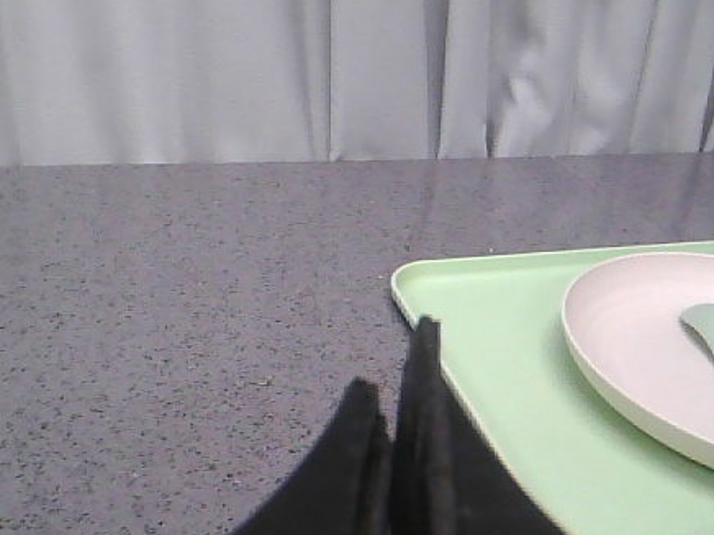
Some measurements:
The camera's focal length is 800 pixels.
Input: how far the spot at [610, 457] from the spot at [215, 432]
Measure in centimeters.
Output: roughly 19.0 cm
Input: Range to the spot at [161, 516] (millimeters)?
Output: roughly 342 mm
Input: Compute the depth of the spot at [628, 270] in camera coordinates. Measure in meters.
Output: roughly 0.515 m
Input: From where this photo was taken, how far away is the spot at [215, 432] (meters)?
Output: roughly 0.391 m
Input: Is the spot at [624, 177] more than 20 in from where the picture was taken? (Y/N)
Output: Y
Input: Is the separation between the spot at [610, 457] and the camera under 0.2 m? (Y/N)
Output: N
